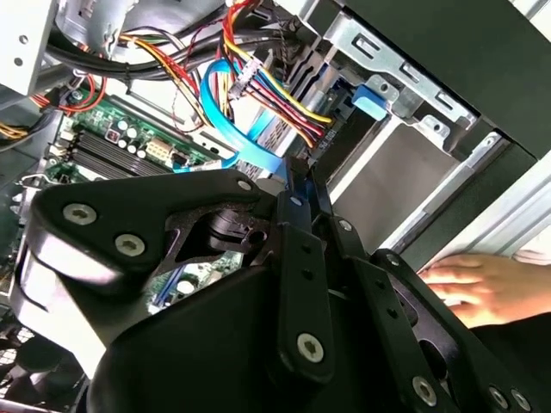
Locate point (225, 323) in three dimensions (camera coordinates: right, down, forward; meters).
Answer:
(-0.010, 0.025, 0.071)

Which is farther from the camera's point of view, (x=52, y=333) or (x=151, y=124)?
(x=151, y=124)

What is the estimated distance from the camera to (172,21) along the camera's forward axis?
27.8 centimetres

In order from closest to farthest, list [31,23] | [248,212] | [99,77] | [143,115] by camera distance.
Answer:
[248,212], [31,23], [99,77], [143,115]

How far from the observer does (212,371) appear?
0.198ft

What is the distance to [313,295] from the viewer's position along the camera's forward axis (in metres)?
0.08

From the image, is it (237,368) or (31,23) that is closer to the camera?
(237,368)

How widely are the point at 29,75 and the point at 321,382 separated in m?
0.17

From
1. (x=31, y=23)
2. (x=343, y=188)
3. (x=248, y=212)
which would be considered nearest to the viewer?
(x=248, y=212)

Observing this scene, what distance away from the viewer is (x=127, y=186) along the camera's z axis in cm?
8.6

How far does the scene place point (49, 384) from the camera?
31.2 centimetres

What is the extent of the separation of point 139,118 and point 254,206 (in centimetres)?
23.9

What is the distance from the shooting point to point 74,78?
0.27 meters

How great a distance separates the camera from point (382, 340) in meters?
0.07

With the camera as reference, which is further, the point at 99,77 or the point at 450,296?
the point at 450,296

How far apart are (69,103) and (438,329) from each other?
0.31 meters

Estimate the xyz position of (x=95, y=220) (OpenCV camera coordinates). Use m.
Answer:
(-0.038, 0.003, 0.072)

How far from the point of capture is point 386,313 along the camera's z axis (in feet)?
0.28

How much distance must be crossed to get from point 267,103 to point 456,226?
122 millimetres

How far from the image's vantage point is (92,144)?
0.31 meters

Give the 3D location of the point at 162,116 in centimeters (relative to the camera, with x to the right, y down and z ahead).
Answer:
(-10.3, -8.1, 31.3)

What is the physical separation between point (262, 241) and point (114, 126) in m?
0.25

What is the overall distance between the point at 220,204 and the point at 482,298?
408 millimetres
